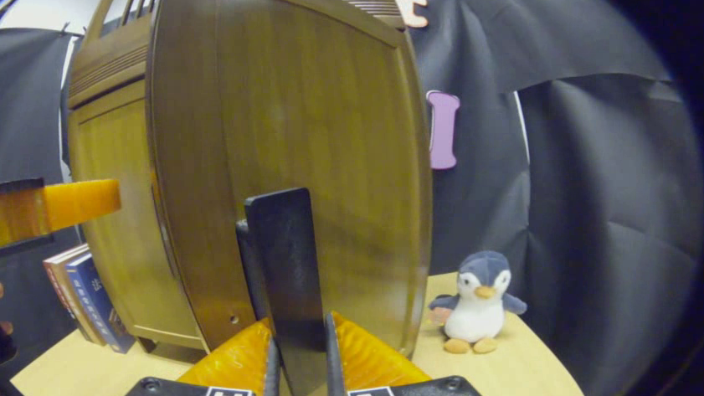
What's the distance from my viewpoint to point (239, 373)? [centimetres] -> Estimated at 6.2 cm.
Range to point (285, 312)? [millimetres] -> Around 90 mm.
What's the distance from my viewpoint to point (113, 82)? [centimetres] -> It's roughly 11.3 cm from the lens.
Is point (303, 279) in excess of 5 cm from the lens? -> Yes.
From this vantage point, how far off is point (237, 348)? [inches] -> It's about 3.1 in away.
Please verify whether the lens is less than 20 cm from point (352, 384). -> Yes.
